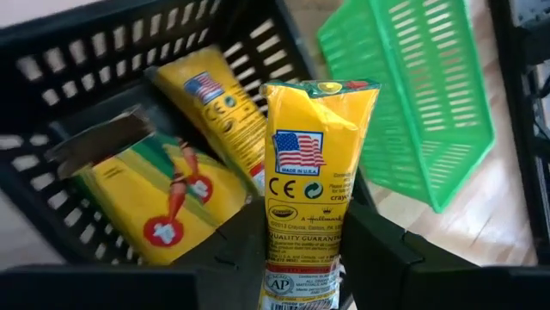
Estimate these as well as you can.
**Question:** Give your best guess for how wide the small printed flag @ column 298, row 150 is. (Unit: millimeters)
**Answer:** approximately 12 mm

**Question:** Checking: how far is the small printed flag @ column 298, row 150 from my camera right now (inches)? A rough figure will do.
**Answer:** approximately 3 in

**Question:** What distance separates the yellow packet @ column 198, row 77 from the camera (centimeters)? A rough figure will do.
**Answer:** approximately 13 cm

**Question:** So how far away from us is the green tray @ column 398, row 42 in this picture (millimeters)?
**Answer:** approximately 242 mm

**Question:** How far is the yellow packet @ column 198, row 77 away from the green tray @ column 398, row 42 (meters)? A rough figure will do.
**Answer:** approximately 0.19 m

